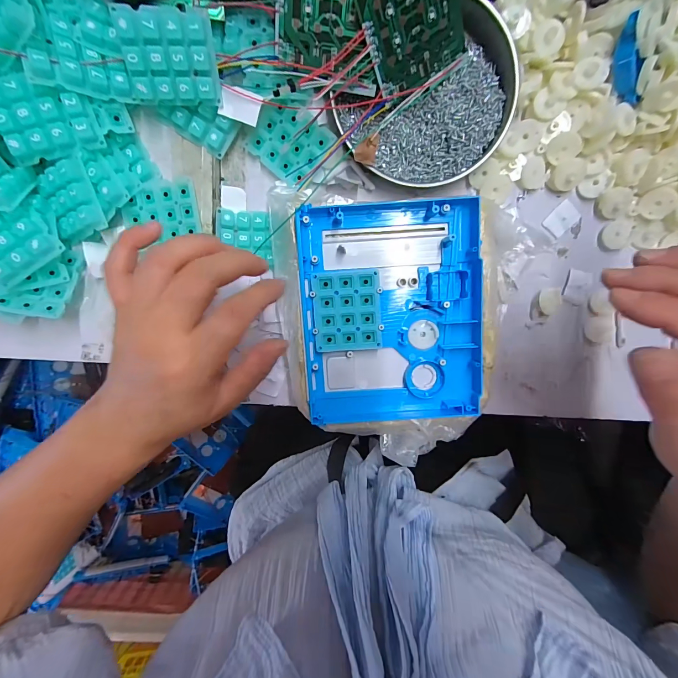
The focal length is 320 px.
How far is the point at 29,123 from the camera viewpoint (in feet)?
0.68

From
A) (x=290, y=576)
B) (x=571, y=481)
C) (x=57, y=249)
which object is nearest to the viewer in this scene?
(x=290, y=576)

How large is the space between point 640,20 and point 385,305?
0.835 feet

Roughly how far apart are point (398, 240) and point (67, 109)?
24.2 centimetres

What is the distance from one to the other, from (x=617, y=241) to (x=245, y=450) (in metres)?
0.69

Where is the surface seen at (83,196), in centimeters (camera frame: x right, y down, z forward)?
(-18.1, -10.1, 22.6)

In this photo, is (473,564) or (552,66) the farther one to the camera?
(552,66)

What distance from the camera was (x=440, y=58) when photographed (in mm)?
234

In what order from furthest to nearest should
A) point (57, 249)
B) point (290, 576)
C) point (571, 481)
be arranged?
point (571, 481) > point (57, 249) > point (290, 576)

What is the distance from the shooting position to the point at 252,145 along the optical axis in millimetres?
255

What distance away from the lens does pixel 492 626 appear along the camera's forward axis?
6.84 inches

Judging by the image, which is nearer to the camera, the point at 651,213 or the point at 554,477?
the point at 651,213

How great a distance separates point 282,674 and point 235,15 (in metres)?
0.40

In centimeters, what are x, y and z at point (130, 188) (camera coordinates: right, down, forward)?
(-15.6, -11.3, 23.9)

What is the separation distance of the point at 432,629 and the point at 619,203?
0.33 m

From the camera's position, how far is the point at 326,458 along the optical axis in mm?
339

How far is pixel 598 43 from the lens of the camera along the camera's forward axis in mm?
236

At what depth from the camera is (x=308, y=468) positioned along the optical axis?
341 mm

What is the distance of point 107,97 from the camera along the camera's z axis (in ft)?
0.73

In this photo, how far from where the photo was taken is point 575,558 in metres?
0.70

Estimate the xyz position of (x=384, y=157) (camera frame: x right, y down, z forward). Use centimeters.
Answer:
(3.6, -14.6, 25.7)

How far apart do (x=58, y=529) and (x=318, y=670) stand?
0.18m

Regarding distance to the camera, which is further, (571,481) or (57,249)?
(571,481)
